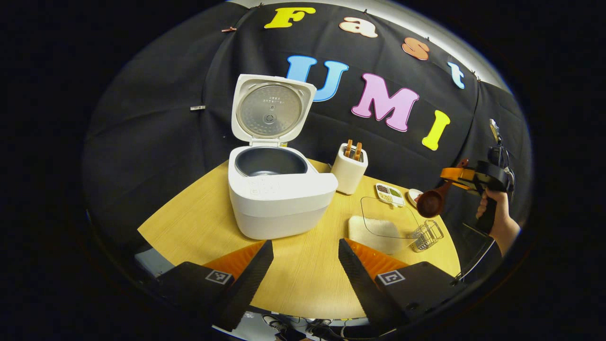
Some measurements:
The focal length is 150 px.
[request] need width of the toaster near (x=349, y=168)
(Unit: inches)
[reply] 4.9 inches or so.
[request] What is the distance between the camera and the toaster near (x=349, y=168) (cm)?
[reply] I'd estimate 54.0 centimeters.
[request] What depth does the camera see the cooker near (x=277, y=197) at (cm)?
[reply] The camera is 25.0 centimeters from the cooker near (x=277, y=197).
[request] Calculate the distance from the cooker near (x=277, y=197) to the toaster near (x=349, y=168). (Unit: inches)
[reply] 14.4 inches
